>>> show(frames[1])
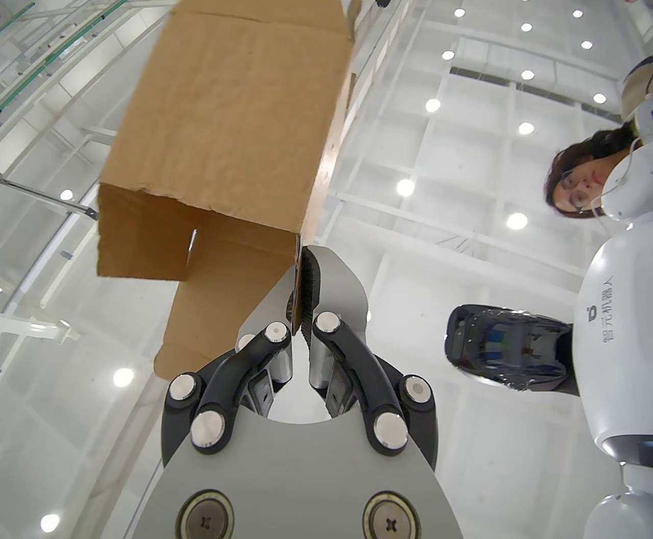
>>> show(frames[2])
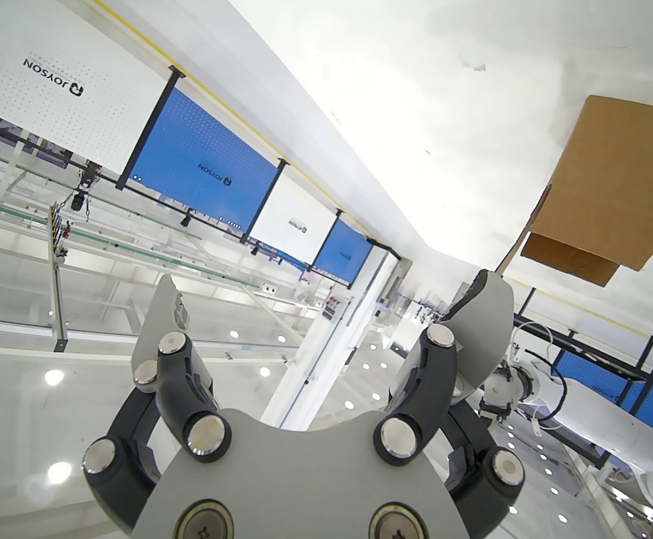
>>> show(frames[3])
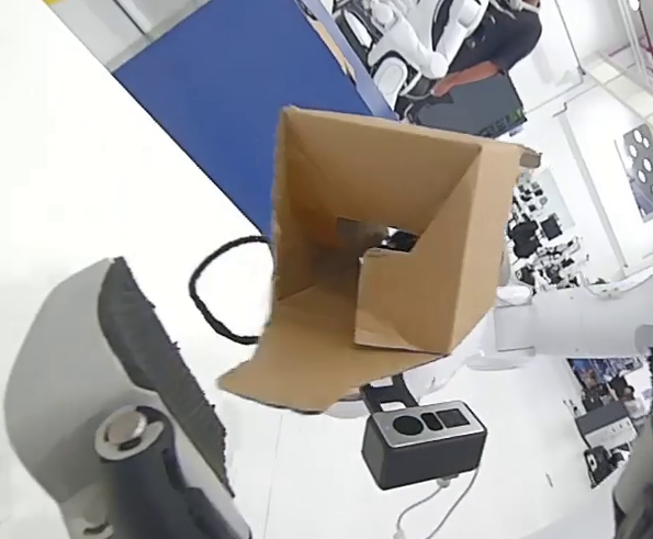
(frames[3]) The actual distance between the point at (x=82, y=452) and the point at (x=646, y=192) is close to 6.7 metres.
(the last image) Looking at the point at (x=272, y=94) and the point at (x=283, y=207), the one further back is the point at (x=272, y=94).
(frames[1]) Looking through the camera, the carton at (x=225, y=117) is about 0.1 metres away.
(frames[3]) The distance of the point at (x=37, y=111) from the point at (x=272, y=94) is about 0.7 metres.
